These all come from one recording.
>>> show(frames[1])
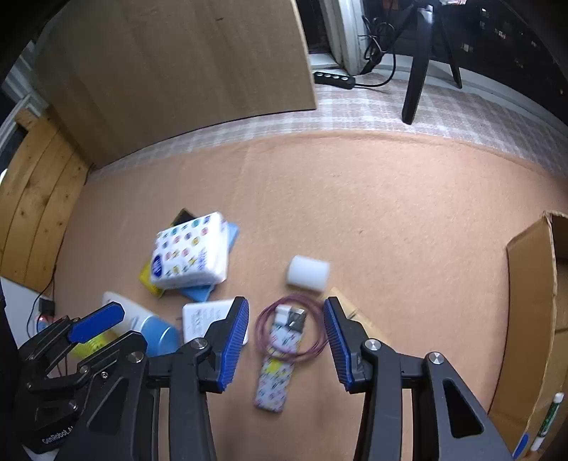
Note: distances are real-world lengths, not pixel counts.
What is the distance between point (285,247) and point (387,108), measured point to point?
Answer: 21.8 centimeters
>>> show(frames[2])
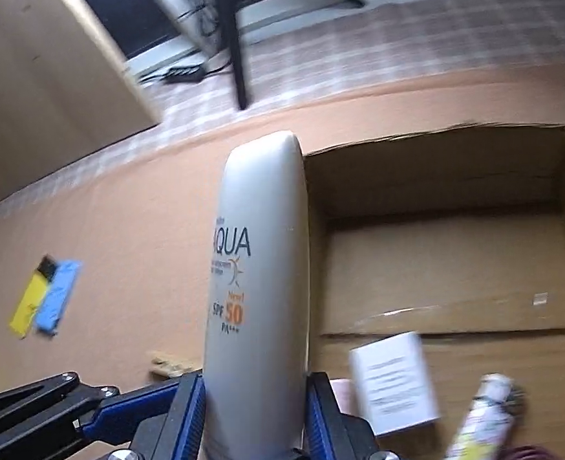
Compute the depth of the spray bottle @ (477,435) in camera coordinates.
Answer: 15.8 centimeters
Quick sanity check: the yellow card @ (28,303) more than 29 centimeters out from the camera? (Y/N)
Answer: Y
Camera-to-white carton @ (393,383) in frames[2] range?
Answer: 17.9 centimeters
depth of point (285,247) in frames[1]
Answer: 18.2 centimeters
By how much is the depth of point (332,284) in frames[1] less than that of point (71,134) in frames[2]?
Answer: 29.6 centimeters
